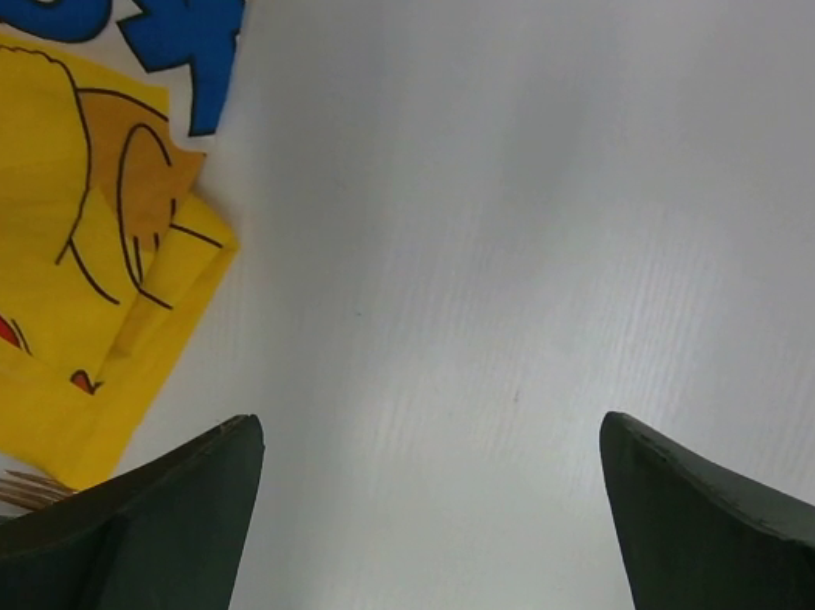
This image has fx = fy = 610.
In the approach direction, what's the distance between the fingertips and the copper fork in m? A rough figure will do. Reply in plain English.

About 0.06 metres.

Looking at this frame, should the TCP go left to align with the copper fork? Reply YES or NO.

YES.

